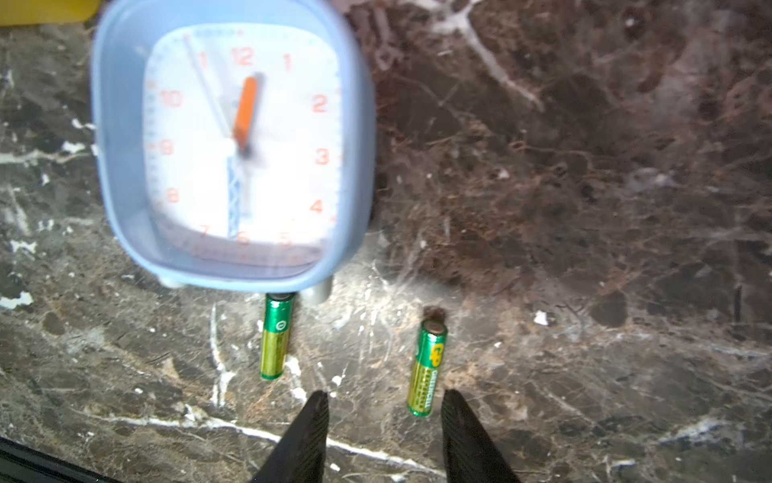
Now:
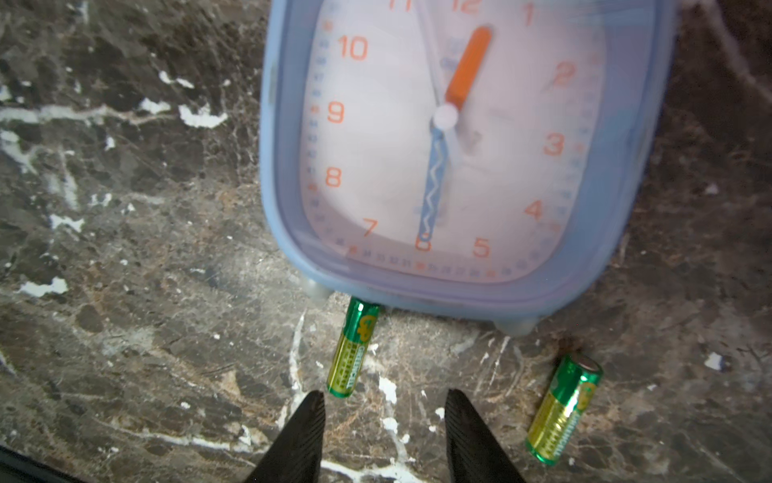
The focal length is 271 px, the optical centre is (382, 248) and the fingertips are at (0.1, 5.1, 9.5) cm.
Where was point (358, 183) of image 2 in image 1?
[190, 198]
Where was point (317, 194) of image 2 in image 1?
[164, 209]
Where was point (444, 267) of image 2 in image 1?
[261, 256]
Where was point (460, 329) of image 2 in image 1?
[336, 307]
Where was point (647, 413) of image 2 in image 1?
[499, 367]
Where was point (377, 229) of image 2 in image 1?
[210, 231]
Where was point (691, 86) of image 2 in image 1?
[468, 93]
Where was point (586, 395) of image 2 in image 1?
[438, 354]
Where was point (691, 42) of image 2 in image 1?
[459, 58]
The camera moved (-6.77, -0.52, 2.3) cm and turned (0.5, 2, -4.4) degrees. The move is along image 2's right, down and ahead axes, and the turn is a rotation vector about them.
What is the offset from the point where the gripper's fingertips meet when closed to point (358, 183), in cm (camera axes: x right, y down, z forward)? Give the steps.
Match in image 1: (190, 198)
Lens distortion: small
With the camera's turn undone = (190, 198) rotated by (-0.5, -2, 4.4) degrees = (180, 184)
Disparity in x = 180 - 358 = -178 px
Pixels from centre = 180 - 382 = -202 px
Depth = (focal length × move right - pixels from centre × move ahead) / disparity = (271 × (-6.77) - (-202) × 2.3) / (-178) = (-1834.67 - (-464.6)) / (-178) = -1370.07 / (-178) = 7.7 cm
Right of the camera = (x - centre x) × depth / focal length = (358 - 382) × 7.7 / 271 = -0.7 cm
Down from the camera = (y - centre y) × depth / focal length = (183 - 248) × 7.7 / 271 = -1.8 cm
Offset = (right, down, depth) - fingertips = (-0.7, -1.8, 7.7) - (0.1, 5.1, 9.5) = (-0.8, -6.9, -1.8) cm
Is that point where the fingertips would close? no
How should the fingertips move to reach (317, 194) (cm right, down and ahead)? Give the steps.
Match in image 1: (164, 209)
Lens distortion: small
With the camera's turn undone = (164, 209) rotated by (-0.5, -2, 4.4) degrees = (152, 193)
Disparity in x = 152 - 317 = -165 px
Pixels from centre = 152 - 382 = -230 px
Depth = (focal length × move right - pixels from centre × move ahead) / disparity = (271 × (-6.77) - (-230) × 2.3) / (-165) = (-1834.67 - (-529)) / (-165) = -1305.67 / (-165) = 7.9 cm
Right of the camera = (x - centre x) × depth / focal length = (317 - 382) × 7.9 / 271 = -1.9 cm
Down from the camera = (y - centre y) × depth / focal length = (194 - 248) × 7.9 / 271 = -1.6 cm
Offset = (right, down, depth) - fingertips = (-1.9, -1.6, 7.9) - (0.1, 5.1, 9.5) = (-2.0, -6.7, -1.6) cm
Is that point where the fingertips would close? no
